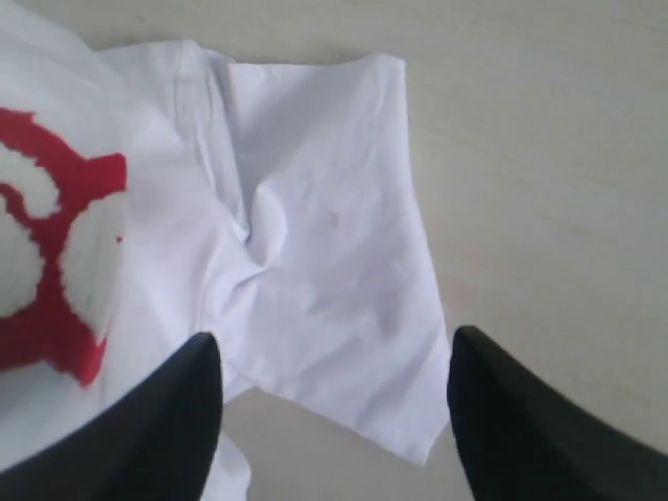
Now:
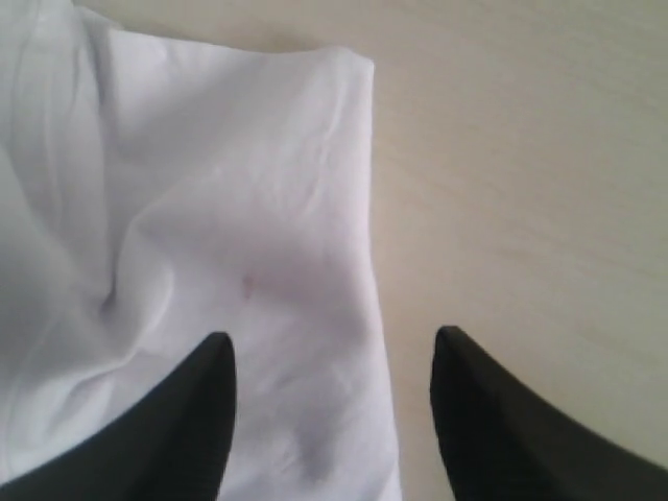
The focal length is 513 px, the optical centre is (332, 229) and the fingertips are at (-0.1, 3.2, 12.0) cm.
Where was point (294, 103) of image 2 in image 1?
[351, 96]
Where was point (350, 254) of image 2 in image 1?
[398, 191]
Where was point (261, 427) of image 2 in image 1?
[351, 307]
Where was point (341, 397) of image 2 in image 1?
[401, 282]
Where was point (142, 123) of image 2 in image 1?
[254, 122]
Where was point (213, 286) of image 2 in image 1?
[312, 222]
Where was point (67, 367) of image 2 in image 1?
[230, 275]
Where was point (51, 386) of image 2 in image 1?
[222, 285]
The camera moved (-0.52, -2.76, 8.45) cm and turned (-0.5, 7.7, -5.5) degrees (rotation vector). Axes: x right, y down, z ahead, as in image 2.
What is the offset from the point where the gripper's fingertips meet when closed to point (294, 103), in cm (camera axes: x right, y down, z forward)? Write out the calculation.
Match in image 1: (351, 96)
Lens distortion: small, but there's too little parallax to triangulate reliably
Depth by eye ≈ 17.6 cm
Right of the camera = (x − centre x) × depth ÷ focal length = (294 − 332) × 17.6 ÷ 513 = -1.3 cm
Down from the camera = (y − centre y) × depth ÷ focal length = (103 − 229) × 17.6 ÷ 513 = -4.3 cm
Offset = (right, down, depth) − fingertips = (-1.3, -4.3, 17.6) − (-0.1, 3.2, 12.0) = (-1.2, -7.5, 5.6) cm
Between the fingers? no
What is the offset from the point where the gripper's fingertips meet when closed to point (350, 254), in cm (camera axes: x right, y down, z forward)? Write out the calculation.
Match in image 1: (398, 191)
Lens distortion: small
Without the rotation = (398, 191) rotated by (0.5, -7.7, 5.5) degrees = (332, 190)
Parallax in y = 190 − 254 = -64 px
Pixels from centre = 190 − 229 = -39 px
Depth = (focal length × move down − pixels from centre × move ahead) ÷ parallax = (513 × (-2.76) − (-39) × 8.45) ÷ (-64) = (-1415.88 − (-329.55)) ÷ (-64) = -1086.33 ÷ (-64) = 17.0 cm
Right of the camera = (x − centre x) × depth ÷ focal length = (350 − 332) × 17.0 ÷ 513 = 0.6 cm
Down from the camera = (y − centre y) × depth ÷ focal length = (254 − 229) × 17.0 ÷ 513 = 0.8 cm
Offset = (right, down, depth) − fingertips = (0.6, 0.8, 17.0) − (-0.1, 3.2, 12.0) = (0.7, -2.4, 5.0) cm
Between the fingers? no
